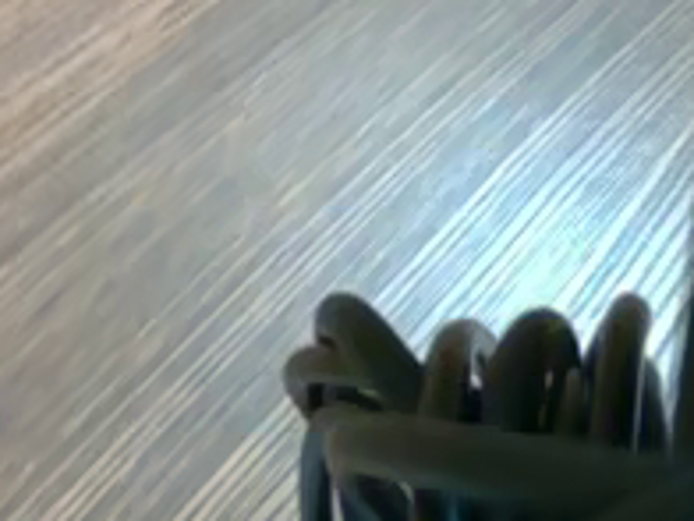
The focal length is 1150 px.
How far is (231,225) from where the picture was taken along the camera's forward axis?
0.29 m

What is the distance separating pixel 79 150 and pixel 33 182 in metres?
0.01

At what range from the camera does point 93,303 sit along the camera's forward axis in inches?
10.67

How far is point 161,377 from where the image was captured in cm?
26.6

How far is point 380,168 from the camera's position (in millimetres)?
307

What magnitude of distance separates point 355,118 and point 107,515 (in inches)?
4.82

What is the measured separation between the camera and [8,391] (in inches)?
10.13

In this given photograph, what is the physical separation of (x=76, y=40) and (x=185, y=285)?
0.07 metres

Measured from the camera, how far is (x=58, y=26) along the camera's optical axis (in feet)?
1.00

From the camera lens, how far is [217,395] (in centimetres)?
26.7

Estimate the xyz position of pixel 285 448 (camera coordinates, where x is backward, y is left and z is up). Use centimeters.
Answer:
(-26.4, 1.3, -4.2)

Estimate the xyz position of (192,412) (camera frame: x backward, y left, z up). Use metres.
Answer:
(-0.263, 0.033, -0.034)

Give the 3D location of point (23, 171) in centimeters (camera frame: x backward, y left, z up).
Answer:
(-28.3, 7.1, 1.9)

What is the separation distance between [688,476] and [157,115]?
0.25 meters

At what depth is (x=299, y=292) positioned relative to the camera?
0.933 ft

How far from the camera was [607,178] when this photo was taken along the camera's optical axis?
325 mm

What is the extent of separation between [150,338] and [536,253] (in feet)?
0.33
